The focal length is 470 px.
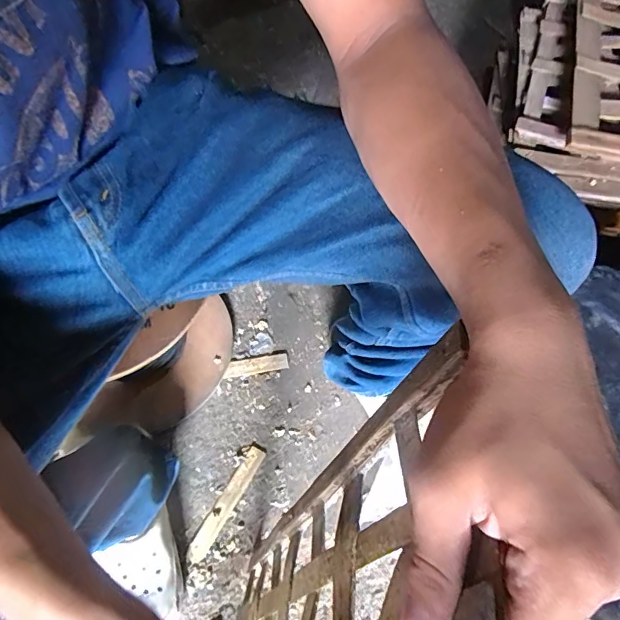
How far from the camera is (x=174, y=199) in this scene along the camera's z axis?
0.36m

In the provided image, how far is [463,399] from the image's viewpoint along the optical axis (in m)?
0.18

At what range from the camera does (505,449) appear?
0.16 metres

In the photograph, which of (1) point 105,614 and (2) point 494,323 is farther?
(1) point 105,614

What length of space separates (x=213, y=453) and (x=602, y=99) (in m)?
0.75

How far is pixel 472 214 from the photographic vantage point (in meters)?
0.21

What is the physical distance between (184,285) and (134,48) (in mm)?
188

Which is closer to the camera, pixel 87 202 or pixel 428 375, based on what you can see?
pixel 428 375

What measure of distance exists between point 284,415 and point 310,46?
90.3 centimetres

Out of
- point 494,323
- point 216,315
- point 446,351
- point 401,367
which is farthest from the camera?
point 216,315

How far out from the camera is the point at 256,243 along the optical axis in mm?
359

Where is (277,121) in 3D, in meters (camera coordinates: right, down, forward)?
(-0.025, -0.144, 0.357)

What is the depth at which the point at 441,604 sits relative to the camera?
16.6 centimetres

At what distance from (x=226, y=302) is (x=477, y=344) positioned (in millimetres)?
645

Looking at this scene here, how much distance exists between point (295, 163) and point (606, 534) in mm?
283

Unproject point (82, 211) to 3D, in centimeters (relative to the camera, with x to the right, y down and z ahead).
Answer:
(-16.2, -7.0, 33.4)

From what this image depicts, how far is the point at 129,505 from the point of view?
0.56 metres

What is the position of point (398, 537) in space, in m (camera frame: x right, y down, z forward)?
(0.047, 0.122, 0.249)

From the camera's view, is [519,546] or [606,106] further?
[606,106]

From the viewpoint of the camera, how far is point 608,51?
26.91 inches

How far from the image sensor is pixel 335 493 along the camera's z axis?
386 mm

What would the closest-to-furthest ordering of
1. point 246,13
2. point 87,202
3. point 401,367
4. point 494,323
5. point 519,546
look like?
point 519,546 → point 494,323 → point 87,202 → point 401,367 → point 246,13

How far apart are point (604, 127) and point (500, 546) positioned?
25.85 inches
